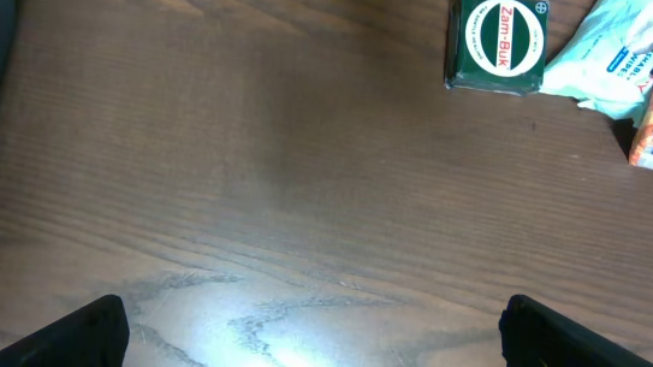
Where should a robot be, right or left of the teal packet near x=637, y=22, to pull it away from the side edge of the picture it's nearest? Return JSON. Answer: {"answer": "left"}
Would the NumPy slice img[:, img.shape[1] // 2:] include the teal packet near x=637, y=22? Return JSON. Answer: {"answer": "yes"}
